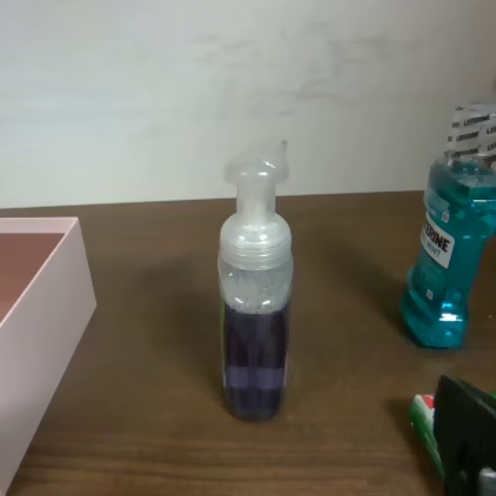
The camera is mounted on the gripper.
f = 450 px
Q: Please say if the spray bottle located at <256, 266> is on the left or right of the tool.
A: Right.
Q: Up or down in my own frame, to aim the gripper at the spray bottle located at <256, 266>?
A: Down.
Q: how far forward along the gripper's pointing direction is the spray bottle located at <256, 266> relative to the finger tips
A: Around 142 mm.
